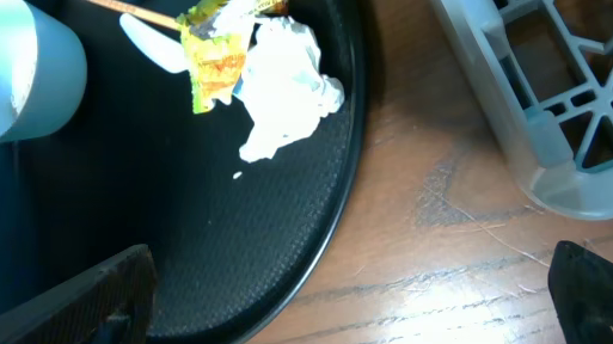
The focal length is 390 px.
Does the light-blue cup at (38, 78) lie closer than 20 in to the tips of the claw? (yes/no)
yes

